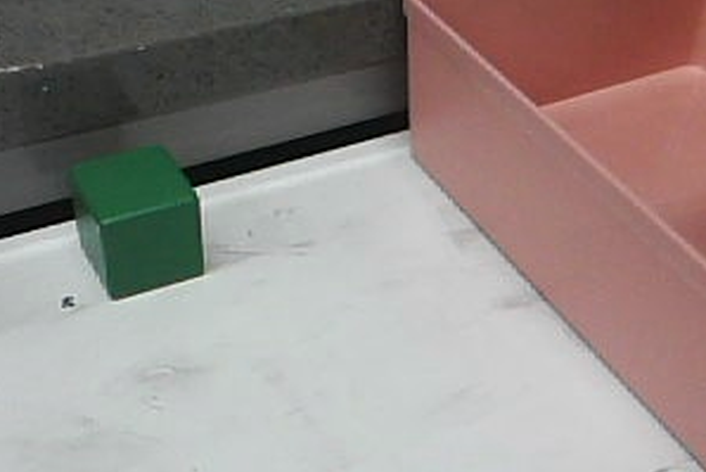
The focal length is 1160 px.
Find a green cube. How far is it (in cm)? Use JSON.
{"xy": [136, 200], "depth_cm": 54.1}
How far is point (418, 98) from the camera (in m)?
0.622
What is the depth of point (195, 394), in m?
0.523
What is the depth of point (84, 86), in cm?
55.5
